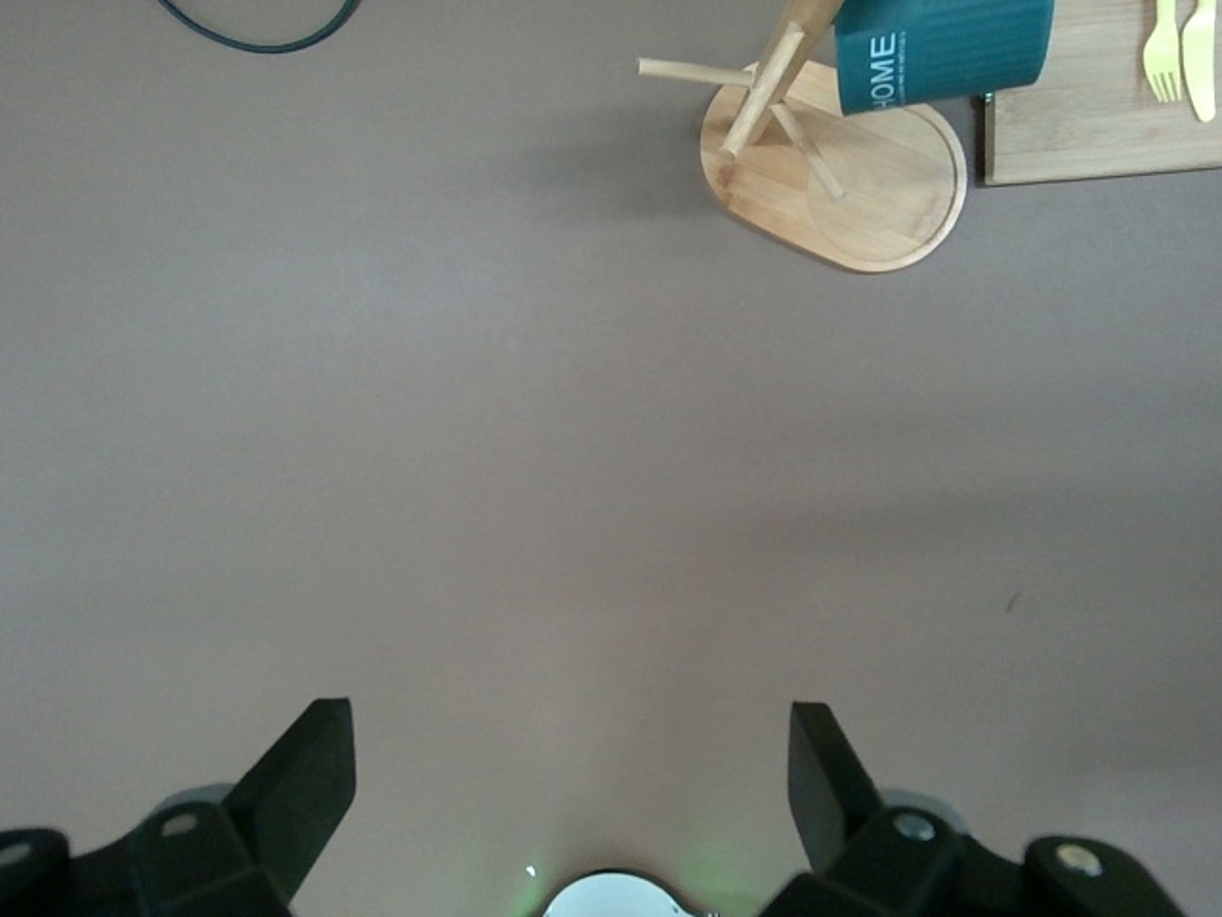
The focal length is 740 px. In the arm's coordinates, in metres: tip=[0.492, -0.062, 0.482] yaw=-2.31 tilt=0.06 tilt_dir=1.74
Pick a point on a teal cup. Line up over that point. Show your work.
Teal cup: at (905, 52)
Spot straight below the gripper: (627, 461)
Error right in the image ≈ 0.148 m
Error up in the image ≈ 0.237 m
Image right, in the arm's axes = (cos(yaw), sin(yaw)) = (cos(-2.31), sin(-2.31)) = (-0.674, -0.739)
Image up, in the arm's axes = (-sin(yaw), cos(yaw)) = (0.739, -0.674)
Move = error right · image right + error up · image up = 0.148 · (-0.674, -0.739) + 0.237 · (0.739, -0.674) = (0.075, -0.269) m
Goal = tip + move = (0.492, -0.062) + (0.075, -0.269) = (0.567, -0.331) m
Distance to move = √(0.075² + (-0.269)²) = 0.279 m
Lined up to begin with (within 0.02 m)? 0.279 ≥ 0.02, so no
